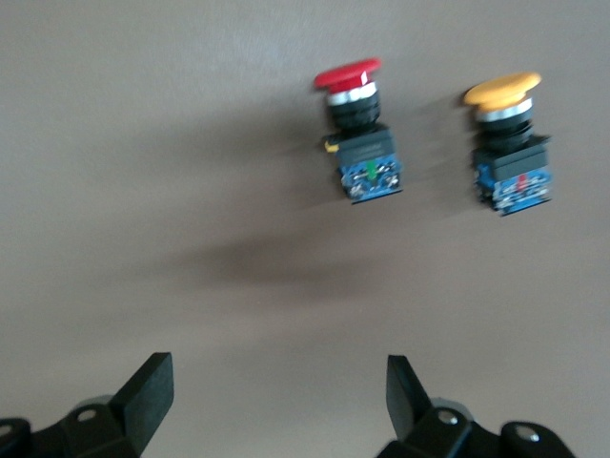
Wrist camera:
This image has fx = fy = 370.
Query: If a caption for this image read 'the red-capped button at (x=355, y=124) is on the left, the orange-capped button at (x=511, y=134) is on the right', would the caption contain an error?
Result: no
Query: If you traced a finger across the picture starting from its right side, would it hit the red-capped button at (x=355, y=124) after the orange-capped button at (x=511, y=134)?
Result: yes
